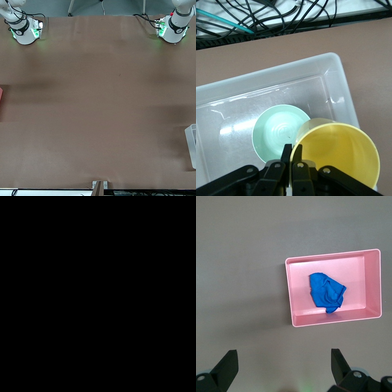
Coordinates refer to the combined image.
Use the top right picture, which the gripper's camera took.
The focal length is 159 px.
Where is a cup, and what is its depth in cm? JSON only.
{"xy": [338, 153], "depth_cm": 19.7}
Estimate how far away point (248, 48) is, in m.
0.357
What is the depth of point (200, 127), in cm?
33.6
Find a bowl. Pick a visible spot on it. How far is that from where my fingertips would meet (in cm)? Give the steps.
Where the fingertips would meet: pixel (292, 159), depth ≈ 16.4 cm
Bowl: pixel (275, 131), depth ≈ 34.2 cm
Ahead = object depth - fingertip depth = 34.2 - 16.4 = 17.8 cm
Right of the fingertips ≈ -4.8 cm
Down from the fingertips ≈ 0.6 cm
Straight-line distance = √(ahead² + right² + down²) = √(17.8² + (-4.8)² + 0.6²) = 18.4 cm
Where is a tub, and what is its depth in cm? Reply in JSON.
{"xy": [342, 81], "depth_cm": 25.9}
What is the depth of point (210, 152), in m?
0.333
